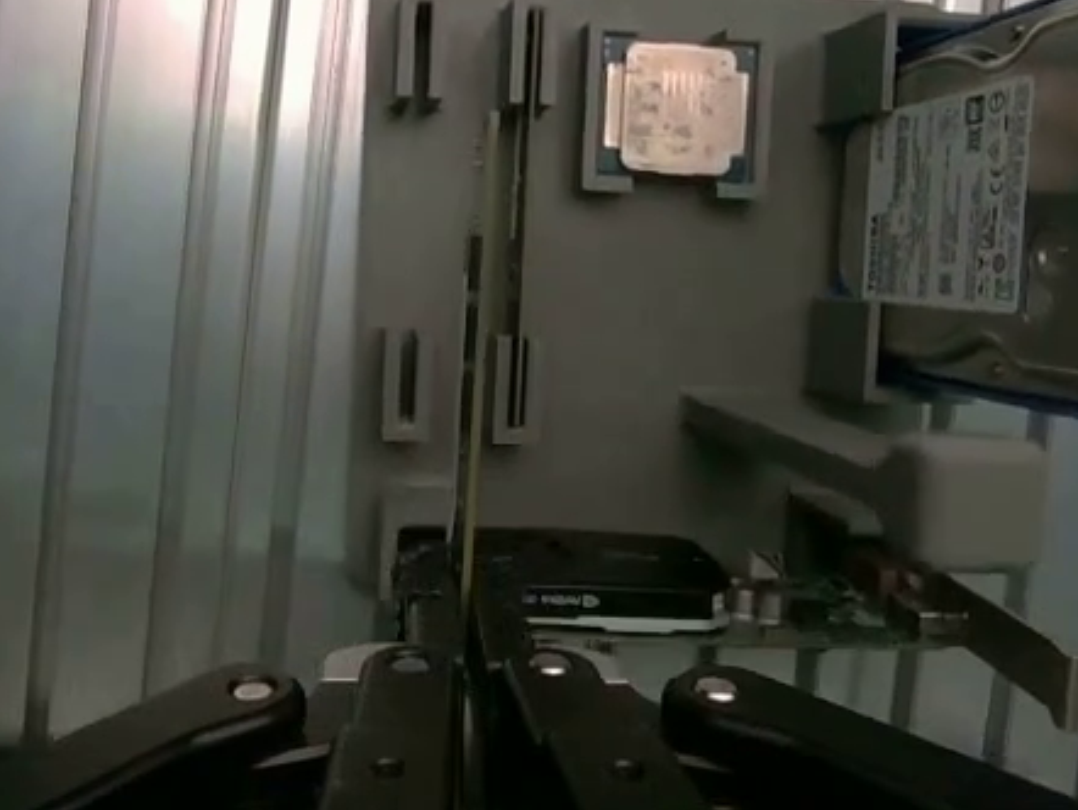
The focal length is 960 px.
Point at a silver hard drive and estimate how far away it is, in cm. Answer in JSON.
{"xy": [1006, 201], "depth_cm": 25.0}
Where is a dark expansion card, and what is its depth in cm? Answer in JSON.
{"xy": [625, 581], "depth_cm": 26.9}
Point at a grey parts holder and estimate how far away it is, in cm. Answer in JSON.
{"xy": [649, 289], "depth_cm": 33.4}
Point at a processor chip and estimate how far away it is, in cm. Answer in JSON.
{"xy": [676, 106], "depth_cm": 31.9}
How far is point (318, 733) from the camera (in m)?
0.103
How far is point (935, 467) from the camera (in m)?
0.204
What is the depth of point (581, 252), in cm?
33.1
